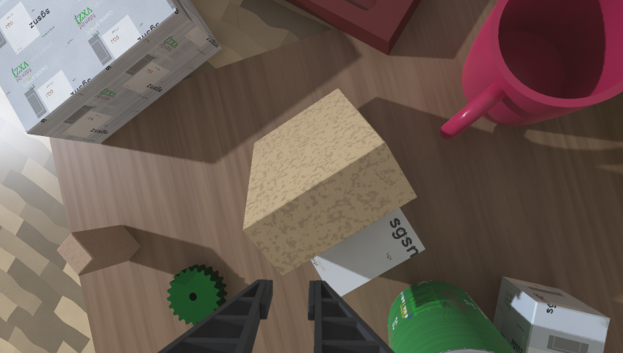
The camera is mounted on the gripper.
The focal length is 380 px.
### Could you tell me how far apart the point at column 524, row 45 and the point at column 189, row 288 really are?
About 30.0 cm.

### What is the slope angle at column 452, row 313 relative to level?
About 90 deg.

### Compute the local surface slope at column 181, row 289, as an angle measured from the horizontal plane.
About 0 deg.

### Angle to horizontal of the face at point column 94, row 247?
About 90 deg.

